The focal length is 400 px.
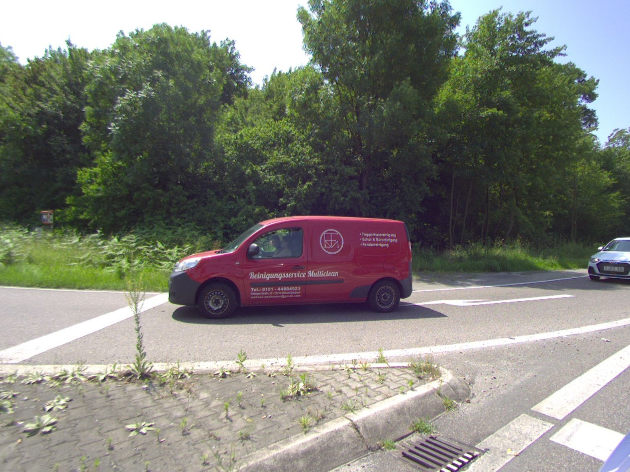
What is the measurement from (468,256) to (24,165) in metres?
24.4

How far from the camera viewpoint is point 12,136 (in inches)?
792

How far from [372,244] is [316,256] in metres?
1.14

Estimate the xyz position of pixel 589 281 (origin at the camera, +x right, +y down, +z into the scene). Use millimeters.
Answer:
(8566, 1371, 12047)

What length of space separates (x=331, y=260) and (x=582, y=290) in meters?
7.40

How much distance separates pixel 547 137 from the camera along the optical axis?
1117 inches

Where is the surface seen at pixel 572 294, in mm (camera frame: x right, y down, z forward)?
(6295, 1385, 9483)

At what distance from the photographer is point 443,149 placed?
2295 centimetres

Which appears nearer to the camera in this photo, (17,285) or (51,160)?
(17,285)

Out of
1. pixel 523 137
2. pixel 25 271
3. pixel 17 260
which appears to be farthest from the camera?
pixel 523 137

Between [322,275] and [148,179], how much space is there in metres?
11.0

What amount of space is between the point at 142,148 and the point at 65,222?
7.45 metres

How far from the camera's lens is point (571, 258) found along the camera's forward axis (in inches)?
709

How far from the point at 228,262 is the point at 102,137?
12.9 meters

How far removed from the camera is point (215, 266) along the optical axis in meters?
6.70

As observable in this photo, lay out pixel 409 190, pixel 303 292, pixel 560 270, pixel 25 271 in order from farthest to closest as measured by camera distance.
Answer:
1. pixel 409 190
2. pixel 560 270
3. pixel 25 271
4. pixel 303 292

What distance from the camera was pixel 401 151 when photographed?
16530 millimetres

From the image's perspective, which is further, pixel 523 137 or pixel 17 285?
pixel 523 137

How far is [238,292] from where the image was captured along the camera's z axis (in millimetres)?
6767

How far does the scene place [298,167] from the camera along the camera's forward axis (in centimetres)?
1601

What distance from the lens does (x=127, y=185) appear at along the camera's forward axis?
16520mm

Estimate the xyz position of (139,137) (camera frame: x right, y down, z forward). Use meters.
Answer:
(-6.61, -3.60, 15.15)

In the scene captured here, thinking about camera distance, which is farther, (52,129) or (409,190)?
(52,129)
